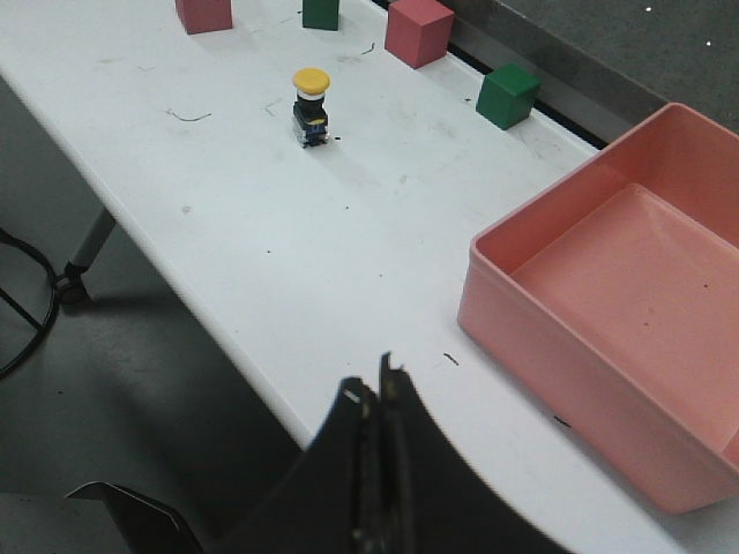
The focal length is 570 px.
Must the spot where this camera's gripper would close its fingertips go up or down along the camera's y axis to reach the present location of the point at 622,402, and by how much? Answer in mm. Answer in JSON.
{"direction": "down", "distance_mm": 61}

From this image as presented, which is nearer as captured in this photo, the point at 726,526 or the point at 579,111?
the point at 726,526

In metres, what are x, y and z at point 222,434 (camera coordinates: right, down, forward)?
(-0.291, 0.347, 1.159)

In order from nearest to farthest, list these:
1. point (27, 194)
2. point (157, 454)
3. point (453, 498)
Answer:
point (453, 498) < point (157, 454) < point (27, 194)

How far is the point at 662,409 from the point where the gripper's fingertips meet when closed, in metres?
0.308

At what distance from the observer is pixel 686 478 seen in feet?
1.226

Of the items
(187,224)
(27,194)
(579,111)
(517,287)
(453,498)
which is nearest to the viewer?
(453,498)

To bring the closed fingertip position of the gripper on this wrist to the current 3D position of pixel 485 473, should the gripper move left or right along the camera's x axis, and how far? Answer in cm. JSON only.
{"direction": "right", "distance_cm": 8.6}

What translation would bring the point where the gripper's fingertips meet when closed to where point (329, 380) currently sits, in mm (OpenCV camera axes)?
(-32, 63, 343)

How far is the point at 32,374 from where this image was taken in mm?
1202

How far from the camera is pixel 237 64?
0.707 metres

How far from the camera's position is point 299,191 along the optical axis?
0.587m

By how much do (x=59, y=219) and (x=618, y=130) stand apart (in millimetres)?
1334

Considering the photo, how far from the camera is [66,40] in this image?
2.295ft

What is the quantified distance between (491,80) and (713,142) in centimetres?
23.6

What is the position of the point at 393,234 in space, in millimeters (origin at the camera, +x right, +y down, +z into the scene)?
(27, -29, 563)

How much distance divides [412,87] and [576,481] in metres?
0.490

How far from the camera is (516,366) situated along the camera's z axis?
46.0 cm

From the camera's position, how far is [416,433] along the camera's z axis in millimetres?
87

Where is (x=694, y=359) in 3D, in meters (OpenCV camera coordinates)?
(0.287, 0.084, 0.501)

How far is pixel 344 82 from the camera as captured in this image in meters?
0.707

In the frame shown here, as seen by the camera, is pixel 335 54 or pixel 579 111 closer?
pixel 579 111

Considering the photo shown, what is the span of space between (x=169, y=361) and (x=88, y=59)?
0.733 metres

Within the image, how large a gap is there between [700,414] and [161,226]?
498 millimetres

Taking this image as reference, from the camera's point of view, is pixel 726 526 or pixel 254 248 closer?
pixel 726 526

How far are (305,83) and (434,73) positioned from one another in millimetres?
229

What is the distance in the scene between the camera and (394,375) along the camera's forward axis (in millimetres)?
111
